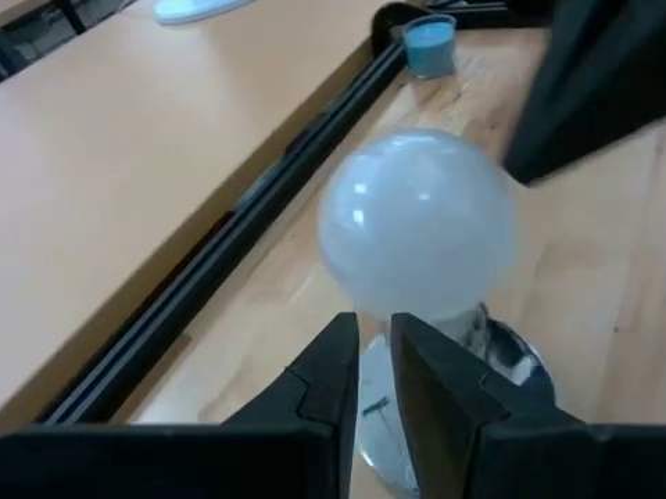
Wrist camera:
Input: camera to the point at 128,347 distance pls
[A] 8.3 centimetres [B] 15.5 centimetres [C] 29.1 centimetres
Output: C
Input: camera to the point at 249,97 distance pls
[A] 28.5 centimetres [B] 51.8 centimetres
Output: B
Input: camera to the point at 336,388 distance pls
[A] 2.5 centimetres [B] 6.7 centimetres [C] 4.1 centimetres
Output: B
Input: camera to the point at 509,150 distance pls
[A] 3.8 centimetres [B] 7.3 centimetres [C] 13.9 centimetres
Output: C
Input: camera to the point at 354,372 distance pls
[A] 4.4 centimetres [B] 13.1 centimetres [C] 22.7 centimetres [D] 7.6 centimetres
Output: D
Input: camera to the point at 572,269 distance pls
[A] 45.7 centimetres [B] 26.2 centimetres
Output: B
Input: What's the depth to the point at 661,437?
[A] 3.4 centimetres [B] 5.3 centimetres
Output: A
